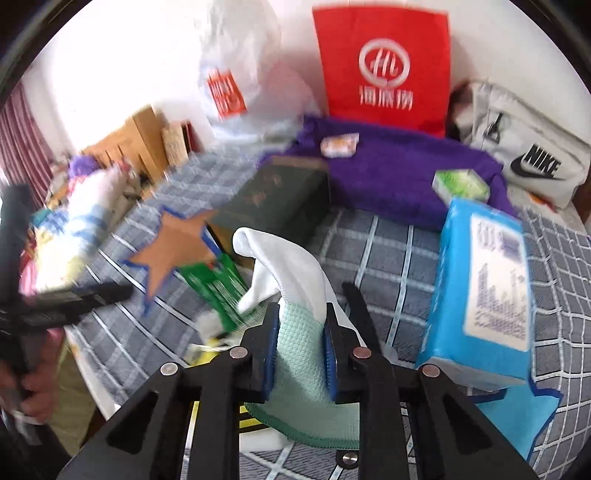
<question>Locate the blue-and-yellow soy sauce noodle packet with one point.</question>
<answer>Not in this picture.</answer>
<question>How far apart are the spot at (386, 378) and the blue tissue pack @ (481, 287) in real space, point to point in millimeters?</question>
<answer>117</answer>
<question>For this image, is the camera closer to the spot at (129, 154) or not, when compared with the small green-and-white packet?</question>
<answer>Nope.</answer>
